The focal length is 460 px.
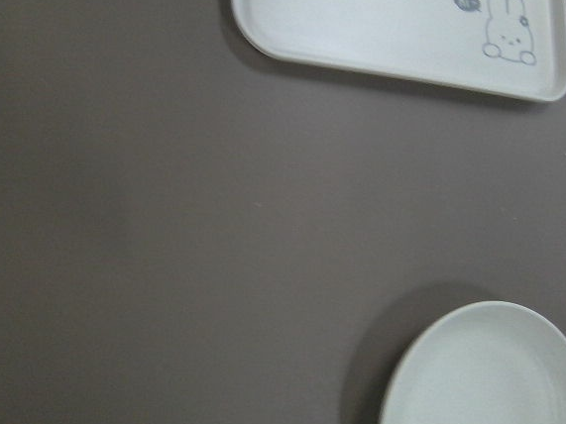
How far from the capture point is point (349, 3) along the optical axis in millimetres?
321

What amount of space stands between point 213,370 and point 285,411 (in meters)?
0.055

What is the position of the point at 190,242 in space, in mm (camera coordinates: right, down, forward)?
(-54, 18, 274)

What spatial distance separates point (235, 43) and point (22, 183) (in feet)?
0.488

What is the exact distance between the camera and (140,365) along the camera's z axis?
0.851 feet

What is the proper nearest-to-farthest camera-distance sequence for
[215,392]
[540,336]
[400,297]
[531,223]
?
[215,392], [400,297], [540,336], [531,223]

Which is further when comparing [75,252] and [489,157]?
[489,157]

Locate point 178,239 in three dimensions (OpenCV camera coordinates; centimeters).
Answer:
(-6.1, 1.6, 27.1)

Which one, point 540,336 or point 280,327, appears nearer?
point 280,327

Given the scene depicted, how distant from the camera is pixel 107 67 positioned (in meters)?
0.263

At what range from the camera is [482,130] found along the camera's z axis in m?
0.363

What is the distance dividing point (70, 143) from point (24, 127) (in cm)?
2.4

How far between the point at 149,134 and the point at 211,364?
0.459 ft

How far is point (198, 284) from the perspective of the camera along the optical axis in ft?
0.899

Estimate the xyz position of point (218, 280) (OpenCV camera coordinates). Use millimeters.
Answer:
(-39, 41, 278)

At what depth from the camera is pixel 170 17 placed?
0.910 ft

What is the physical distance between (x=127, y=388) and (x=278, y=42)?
0.229 meters

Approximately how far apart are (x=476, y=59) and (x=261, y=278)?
9.54 inches

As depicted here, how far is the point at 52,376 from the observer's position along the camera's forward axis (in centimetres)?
24.4

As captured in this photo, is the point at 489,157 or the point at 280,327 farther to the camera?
the point at 489,157

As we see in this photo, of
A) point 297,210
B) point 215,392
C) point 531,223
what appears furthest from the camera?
point 531,223

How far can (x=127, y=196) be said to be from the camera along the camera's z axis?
0.862ft

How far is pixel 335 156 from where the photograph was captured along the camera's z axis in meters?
0.313
